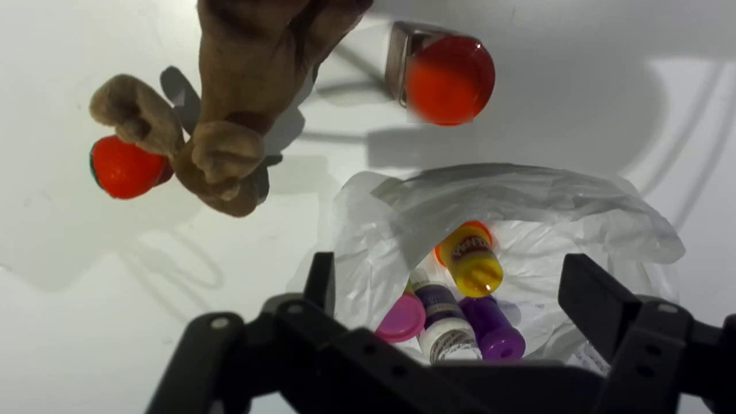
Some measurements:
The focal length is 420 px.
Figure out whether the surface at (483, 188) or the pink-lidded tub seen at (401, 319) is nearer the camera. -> The surface at (483, 188).
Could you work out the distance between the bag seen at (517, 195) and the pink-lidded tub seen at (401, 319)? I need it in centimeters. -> Roughly 13.8 centimeters.
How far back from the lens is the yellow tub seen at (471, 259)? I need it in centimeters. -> Roughly 33.2 centimeters.
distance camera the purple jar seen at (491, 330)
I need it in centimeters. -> Roughly 36.8 centimeters.
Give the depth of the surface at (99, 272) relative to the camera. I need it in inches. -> Roughly 14.8 inches.
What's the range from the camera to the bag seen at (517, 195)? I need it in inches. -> Roughly 12.1 inches.
